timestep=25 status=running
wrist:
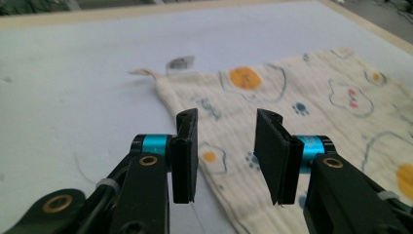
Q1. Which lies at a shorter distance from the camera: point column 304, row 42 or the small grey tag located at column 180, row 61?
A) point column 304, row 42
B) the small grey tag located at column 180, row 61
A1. B) the small grey tag located at column 180, row 61

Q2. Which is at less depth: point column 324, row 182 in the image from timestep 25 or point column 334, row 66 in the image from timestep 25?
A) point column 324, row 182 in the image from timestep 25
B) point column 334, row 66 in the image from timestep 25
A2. A) point column 324, row 182 in the image from timestep 25

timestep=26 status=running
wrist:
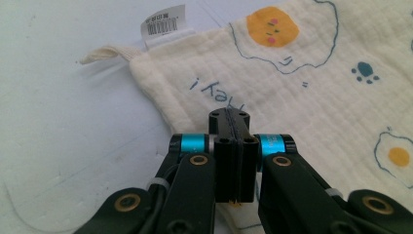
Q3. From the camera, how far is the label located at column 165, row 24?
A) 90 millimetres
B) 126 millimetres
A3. B) 126 millimetres

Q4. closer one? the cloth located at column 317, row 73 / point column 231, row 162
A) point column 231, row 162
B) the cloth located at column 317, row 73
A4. A) point column 231, row 162

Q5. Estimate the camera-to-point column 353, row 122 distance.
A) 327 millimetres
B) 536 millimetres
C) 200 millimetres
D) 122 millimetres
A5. D) 122 millimetres

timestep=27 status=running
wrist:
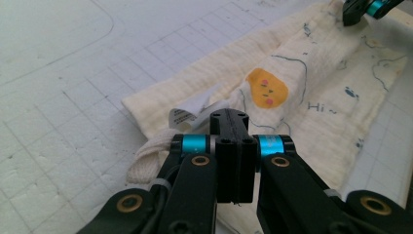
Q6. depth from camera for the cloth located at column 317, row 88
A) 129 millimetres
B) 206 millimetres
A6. B) 206 millimetres

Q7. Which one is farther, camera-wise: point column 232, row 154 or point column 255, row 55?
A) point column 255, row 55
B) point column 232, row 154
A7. A) point column 255, row 55

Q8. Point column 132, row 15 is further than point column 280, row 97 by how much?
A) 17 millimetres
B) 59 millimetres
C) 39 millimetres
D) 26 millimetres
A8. C) 39 millimetres

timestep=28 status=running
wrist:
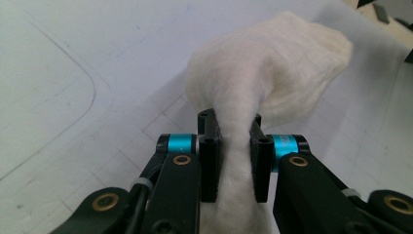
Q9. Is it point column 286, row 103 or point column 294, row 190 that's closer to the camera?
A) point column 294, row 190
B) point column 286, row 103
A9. A) point column 294, row 190

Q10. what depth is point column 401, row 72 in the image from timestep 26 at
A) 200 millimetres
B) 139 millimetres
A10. B) 139 millimetres

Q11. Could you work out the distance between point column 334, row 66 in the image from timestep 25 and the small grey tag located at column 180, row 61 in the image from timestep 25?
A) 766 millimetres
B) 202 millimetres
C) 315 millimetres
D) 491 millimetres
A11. B) 202 millimetres

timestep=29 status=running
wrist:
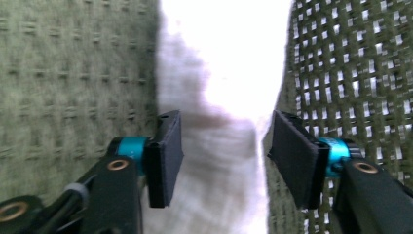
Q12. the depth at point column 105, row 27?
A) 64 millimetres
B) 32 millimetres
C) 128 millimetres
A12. C) 128 millimetres

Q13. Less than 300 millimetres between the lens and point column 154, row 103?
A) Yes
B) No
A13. A) Yes

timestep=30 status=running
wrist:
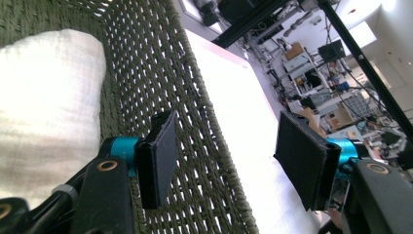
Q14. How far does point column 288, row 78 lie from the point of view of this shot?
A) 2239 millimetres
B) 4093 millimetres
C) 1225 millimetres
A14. B) 4093 millimetres

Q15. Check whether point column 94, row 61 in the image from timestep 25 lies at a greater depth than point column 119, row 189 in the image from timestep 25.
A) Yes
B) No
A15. A) Yes

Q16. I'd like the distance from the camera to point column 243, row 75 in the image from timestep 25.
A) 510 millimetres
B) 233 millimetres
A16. B) 233 millimetres

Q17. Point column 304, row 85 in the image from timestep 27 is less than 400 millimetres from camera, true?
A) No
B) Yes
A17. B) Yes

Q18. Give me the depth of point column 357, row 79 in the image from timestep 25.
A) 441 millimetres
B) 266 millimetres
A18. B) 266 millimetres

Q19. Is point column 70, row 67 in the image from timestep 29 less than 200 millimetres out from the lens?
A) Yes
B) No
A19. A) Yes

